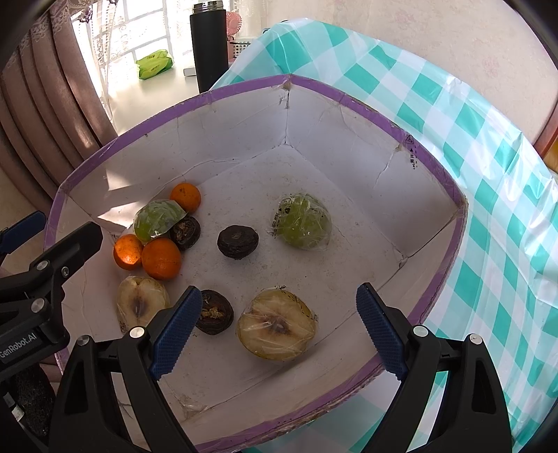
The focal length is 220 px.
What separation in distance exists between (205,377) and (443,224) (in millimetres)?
263

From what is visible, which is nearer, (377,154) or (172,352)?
(172,352)

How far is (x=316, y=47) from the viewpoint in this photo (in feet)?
0.741

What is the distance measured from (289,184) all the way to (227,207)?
0.277 ft

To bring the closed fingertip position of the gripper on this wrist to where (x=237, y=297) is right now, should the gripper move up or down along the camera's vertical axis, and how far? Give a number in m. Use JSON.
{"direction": "down", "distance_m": 0.029}

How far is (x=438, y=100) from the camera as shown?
11.38 inches

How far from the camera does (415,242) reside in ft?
0.648

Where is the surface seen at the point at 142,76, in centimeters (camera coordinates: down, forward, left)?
(-53.0, 47.4, 47.3)

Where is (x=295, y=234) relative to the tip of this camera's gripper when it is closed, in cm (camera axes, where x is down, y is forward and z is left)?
(-3.4, 8.2, -1.4)

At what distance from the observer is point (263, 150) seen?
0.297 m

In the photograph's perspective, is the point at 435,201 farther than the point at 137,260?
No

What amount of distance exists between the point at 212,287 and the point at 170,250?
2.25 inches

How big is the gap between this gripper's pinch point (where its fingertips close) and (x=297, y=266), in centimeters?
9.2

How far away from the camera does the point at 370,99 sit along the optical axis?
11.29 inches

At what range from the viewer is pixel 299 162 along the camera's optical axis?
290 mm

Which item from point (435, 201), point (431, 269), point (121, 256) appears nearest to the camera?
point (431, 269)

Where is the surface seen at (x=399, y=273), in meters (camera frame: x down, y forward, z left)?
(0.046, 0.207, -0.130)

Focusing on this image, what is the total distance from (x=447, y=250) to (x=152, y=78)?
0.852 meters

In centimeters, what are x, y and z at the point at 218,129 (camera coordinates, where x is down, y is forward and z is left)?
(-12.3, 22.9, 7.4)

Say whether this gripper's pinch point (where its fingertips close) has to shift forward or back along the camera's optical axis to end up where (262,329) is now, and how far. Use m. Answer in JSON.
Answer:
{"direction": "forward", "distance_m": 0.026}

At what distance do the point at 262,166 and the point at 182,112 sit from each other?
133mm

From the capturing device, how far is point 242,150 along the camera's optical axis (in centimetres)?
27.7

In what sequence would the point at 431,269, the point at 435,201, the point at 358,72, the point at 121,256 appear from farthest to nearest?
the point at 358,72 > the point at 121,256 > the point at 435,201 > the point at 431,269

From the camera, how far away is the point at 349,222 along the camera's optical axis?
0.804 ft

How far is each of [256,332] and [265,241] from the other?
10.5cm

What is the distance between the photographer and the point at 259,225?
0.243 m

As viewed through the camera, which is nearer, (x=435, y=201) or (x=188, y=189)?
(x=435, y=201)
